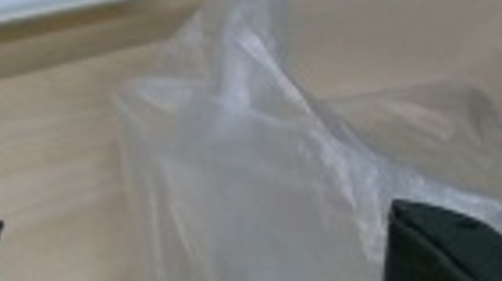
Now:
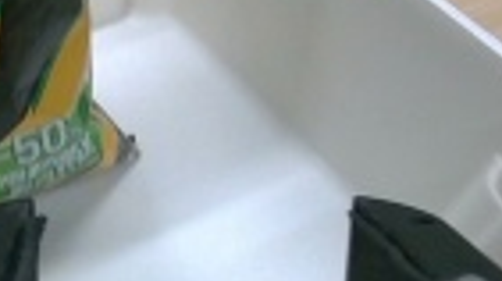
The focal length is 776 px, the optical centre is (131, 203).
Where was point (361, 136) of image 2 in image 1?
out of view
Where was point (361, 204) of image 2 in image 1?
on the gripper
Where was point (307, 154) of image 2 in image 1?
out of view
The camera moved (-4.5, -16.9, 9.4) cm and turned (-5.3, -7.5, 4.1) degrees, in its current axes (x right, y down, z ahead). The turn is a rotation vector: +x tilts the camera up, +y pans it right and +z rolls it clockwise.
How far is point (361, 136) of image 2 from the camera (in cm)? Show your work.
In image 1: out of view, so can't triangulate
Estimated depth ≈ 25.3 cm
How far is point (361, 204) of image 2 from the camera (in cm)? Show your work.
In image 1: it moves with the camera, so can't triangulate
Estimated depth ≈ 9.9 cm
